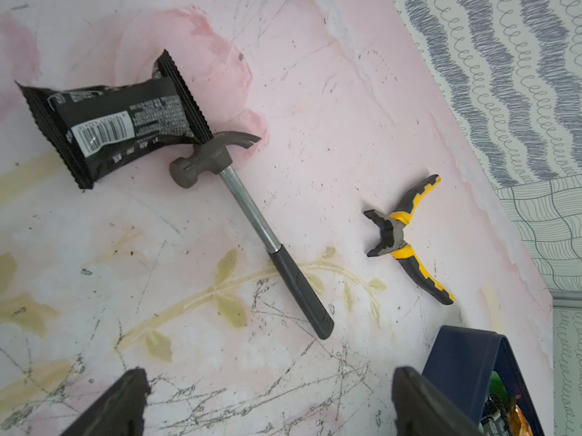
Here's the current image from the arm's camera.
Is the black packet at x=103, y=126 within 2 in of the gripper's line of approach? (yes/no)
no
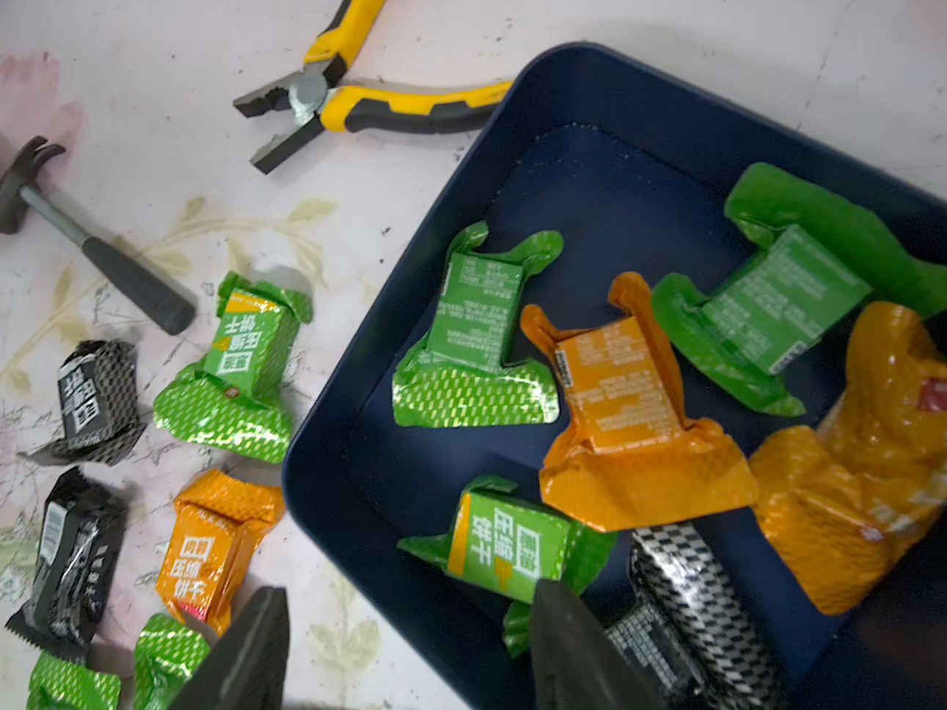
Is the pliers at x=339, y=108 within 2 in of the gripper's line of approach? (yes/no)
no
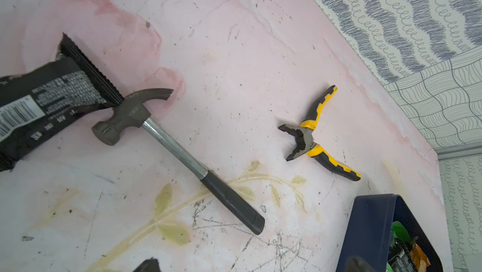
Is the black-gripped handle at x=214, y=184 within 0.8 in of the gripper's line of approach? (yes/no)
no
